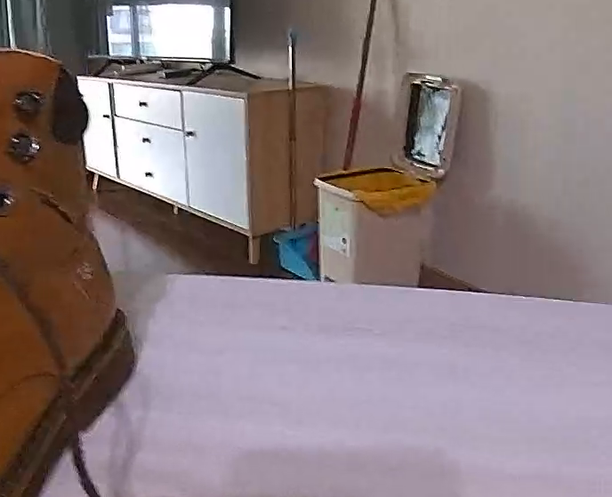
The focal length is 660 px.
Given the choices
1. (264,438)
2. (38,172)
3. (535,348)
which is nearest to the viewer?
(38,172)

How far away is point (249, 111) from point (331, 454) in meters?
1.814

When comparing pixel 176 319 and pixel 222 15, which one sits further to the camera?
pixel 222 15

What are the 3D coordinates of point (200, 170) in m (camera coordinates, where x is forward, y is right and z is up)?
(2.282, -0.361, 0.278)

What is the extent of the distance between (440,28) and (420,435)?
1.664 meters

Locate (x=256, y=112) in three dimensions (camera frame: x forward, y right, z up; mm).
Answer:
(2035, -151, 427)

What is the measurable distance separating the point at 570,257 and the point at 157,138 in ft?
5.091

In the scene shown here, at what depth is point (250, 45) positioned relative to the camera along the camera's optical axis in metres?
2.438

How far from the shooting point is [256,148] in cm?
207.6

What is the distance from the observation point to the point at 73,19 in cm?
319.2

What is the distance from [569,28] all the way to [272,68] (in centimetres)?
117.0

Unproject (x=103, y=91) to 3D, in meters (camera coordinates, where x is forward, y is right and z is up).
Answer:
(2.741, -0.860, 0.710)

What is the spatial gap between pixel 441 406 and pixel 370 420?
0.040m

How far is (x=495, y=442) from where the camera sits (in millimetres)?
301

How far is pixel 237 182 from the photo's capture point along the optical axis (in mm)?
2131

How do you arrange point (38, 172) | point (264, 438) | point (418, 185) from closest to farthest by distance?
point (38, 172), point (264, 438), point (418, 185)

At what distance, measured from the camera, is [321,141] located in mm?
2195

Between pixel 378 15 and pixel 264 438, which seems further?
pixel 378 15

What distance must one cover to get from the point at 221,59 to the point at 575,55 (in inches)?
48.94

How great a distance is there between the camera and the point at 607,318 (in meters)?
0.435

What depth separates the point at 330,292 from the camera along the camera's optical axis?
0.472 m

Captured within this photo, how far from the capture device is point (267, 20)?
2.328 meters

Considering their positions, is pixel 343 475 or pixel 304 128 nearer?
pixel 343 475
